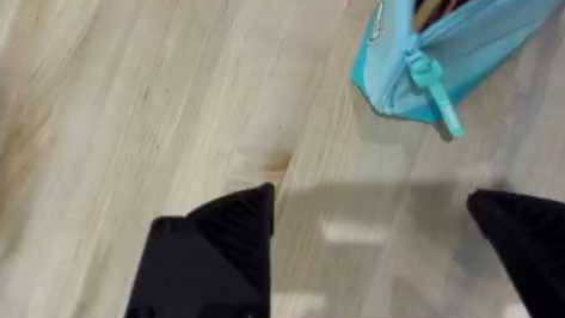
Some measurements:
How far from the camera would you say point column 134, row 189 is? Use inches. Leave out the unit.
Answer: 15
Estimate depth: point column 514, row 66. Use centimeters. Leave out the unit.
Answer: 33
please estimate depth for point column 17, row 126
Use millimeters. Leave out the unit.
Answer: 419
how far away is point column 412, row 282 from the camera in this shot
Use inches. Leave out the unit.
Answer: 13
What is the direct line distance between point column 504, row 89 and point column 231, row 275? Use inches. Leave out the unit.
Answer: 11
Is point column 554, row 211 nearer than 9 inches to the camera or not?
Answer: Yes.
